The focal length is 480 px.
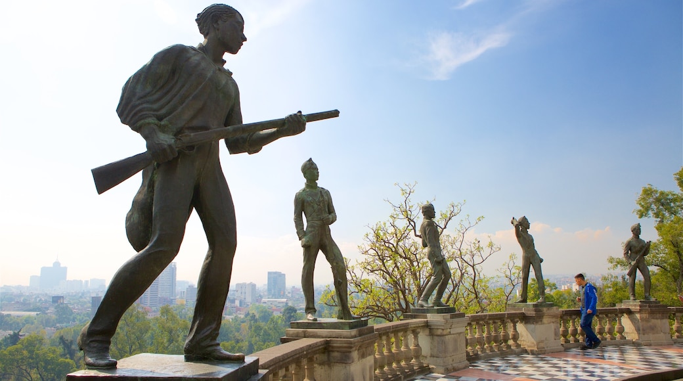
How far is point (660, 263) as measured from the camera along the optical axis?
2636 cm

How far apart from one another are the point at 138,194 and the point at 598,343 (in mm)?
12547

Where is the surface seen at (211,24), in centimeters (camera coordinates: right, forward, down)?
(-83, 305, -106)

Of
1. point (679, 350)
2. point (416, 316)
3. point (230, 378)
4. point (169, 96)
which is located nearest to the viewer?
point (230, 378)

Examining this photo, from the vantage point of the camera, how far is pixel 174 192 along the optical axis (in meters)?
2.62

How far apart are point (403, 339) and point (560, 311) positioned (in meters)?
5.81

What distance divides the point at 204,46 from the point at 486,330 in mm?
9848

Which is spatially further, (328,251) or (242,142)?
(328,251)

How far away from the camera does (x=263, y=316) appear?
4447 centimetres

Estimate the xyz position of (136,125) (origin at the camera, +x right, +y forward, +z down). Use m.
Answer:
(-1.13, 2.61, -0.36)

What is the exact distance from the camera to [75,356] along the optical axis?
81.7 ft

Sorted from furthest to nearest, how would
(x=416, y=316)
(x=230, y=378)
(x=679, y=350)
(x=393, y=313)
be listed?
(x=393, y=313) → (x=679, y=350) → (x=416, y=316) → (x=230, y=378)

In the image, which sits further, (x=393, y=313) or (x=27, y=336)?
(x=27, y=336)

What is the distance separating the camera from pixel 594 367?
930 cm

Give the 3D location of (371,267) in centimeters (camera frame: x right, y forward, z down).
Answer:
(123, 1962, 316)

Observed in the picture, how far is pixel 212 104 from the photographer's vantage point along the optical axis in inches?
114

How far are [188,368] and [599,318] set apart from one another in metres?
13.6

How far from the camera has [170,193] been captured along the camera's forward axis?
262 cm

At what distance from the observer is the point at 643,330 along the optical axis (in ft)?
42.9

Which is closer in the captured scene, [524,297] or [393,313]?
[524,297]

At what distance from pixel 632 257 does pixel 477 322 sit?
21.8 ft

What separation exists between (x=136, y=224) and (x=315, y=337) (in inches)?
137

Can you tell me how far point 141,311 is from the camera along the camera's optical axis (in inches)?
1161
